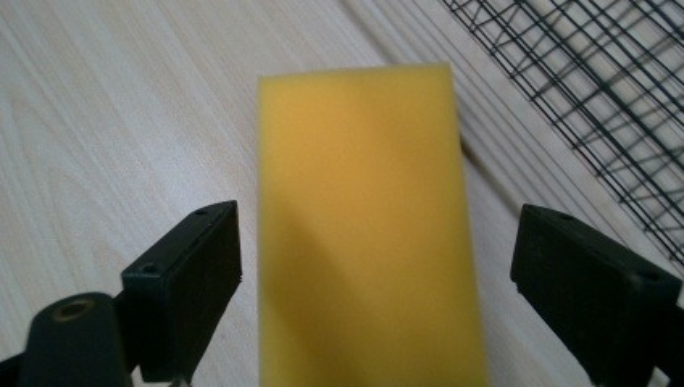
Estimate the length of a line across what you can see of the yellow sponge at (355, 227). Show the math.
Physical span ~ 6.6 cm
Opposite edges: (258, 230), (466, 225)
Span in pixels = sqrt((466 - 258)**2 + (230 - 225)**2) = 208 px
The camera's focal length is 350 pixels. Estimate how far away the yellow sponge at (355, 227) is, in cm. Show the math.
Distance = focal length * physical span / span in pixels = 350 * 6.6 / 208 = 11.1 cm
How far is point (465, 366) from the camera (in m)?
0.104
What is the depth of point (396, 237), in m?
0.112
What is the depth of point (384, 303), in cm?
10.8
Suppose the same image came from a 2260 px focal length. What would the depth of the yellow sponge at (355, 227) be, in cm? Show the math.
Distance = focal length * physical span / span in pixels = 2260 * 6.6 / 208 = 71.7 cm
